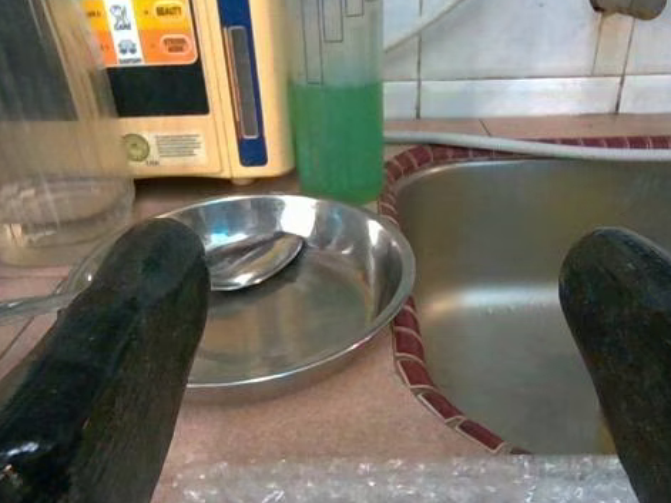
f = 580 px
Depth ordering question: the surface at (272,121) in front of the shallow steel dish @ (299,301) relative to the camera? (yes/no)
no
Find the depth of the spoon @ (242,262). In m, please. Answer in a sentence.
The camera sees the spoon @ (242,262) at a depth of 0.317 metres.
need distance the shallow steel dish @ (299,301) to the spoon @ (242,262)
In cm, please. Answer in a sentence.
The vector from the shallow steel dish @ (299,301) to the spoon @ (242,262) has a length of 4.2 centimetres.
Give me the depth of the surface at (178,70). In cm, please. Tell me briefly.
The surface at (178,70) is at a depth of 34.7 centimetres.
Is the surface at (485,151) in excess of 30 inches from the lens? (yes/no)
no
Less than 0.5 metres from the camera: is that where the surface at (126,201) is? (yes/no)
yes
